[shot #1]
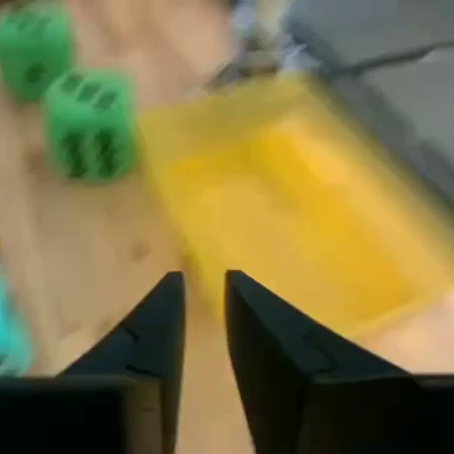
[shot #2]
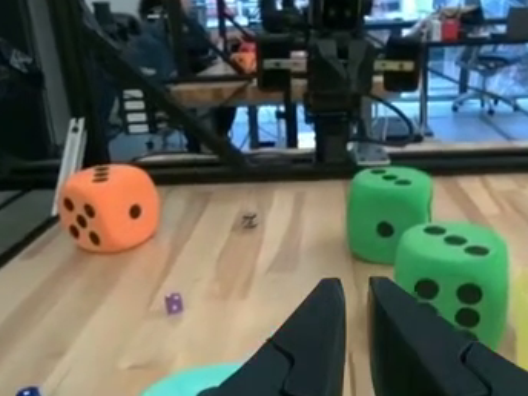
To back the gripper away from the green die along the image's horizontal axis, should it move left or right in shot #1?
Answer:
Right
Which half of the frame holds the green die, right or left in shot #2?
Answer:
Right
